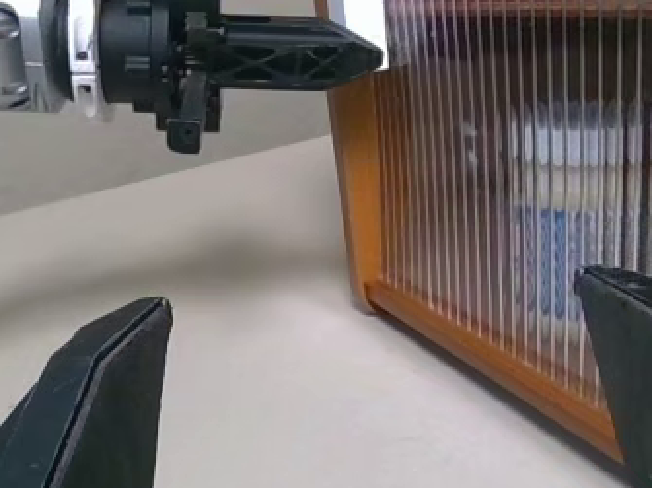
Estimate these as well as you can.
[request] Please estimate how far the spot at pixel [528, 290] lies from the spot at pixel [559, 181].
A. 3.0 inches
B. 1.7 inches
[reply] B.
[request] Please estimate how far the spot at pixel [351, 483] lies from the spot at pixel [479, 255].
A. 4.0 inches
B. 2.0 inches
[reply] A.
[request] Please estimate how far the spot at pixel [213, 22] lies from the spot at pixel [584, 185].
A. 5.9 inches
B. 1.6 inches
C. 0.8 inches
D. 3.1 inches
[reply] A.
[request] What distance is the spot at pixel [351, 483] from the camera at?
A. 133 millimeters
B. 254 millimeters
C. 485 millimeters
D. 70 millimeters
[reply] B.
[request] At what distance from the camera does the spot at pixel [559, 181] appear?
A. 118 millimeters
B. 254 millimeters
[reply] B.
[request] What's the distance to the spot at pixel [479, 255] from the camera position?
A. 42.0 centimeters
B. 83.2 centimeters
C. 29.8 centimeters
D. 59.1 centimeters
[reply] C.
